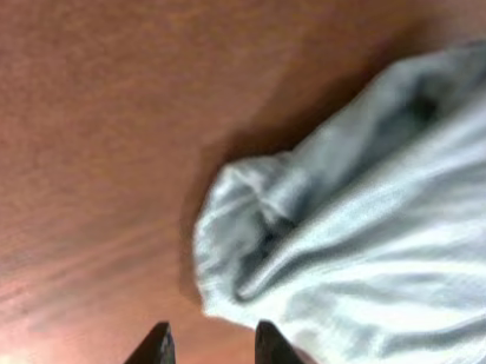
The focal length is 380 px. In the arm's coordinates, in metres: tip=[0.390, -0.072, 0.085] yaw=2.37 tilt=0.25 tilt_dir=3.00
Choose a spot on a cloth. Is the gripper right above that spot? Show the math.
Cloth: pixel (394, 238)
Where the gripper would land: (176, 215)
Offset right in the image ≈ 0.114 m
Offset up in the image ≈ -0.017 m
Image right, in the arm's axes = (cos(yaw), sin(yaw)) = (cos(2.37), sin(2.37)) = (-0.717, 0.697)
Image up, in the arm's axes = (-sin(yaw), cos(yaw)) = (-0.697, -0.717)
Move = offset right * image right + offset up * image up = 0.114 * (-0.717, 0.697) + (-0.017) * (-0.697, -0.717) = (-0.070, 0.092) m
Goal = tip + move = (0.390, -0.072) + (-0.070, 0.092) = (0.320, 0.020) m
Distance to move = sqrt((-0.070)^2 + 0.092^2) = 0.116 m
Lined up (within 0.02 m)? 0.116 >= 0.02, so no
